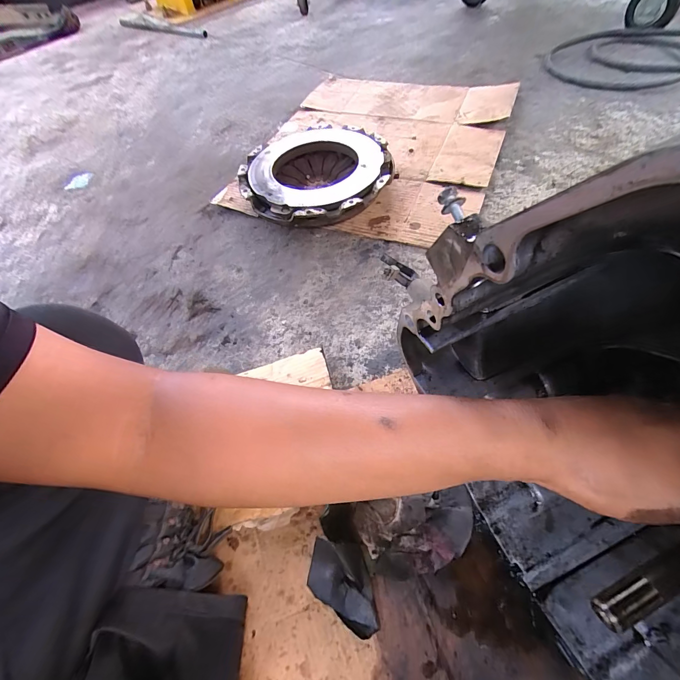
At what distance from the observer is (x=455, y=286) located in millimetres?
183

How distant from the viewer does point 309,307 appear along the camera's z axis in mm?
551

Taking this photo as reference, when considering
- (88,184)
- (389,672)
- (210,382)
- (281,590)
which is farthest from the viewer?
(88,184)

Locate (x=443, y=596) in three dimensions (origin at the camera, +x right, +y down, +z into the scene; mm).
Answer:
(103, 255, 326)

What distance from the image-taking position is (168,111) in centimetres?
98.6

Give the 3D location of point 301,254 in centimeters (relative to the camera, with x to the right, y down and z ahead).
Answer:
(-7.2, -16.2, 62.1)

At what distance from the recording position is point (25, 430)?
0.18m

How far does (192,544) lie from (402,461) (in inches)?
11.28

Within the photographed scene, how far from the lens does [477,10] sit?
1207 mm

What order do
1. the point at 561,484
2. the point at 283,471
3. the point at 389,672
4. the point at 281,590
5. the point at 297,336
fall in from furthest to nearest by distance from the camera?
the point at 297,336 → the point at 281,590 → the point at 389,672 → the point at 283,471 → the point at 561,484

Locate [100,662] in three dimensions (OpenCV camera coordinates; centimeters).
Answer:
(-19.4, 26.1, 26.5)

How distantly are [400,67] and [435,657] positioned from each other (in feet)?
4.45

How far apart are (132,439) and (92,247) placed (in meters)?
0.68

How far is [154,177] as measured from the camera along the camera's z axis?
82.1 cm

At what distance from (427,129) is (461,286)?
0.79 m

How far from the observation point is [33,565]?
0.23 meters

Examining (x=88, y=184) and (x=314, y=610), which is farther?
(x=88, y=184)

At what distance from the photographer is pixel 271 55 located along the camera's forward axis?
116.0 cm

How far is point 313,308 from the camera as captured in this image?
1.801 ft

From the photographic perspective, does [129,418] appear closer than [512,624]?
Yes

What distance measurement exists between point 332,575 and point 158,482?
0.22 metres

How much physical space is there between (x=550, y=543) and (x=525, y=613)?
68mm

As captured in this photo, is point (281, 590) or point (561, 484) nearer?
point (561, 484)
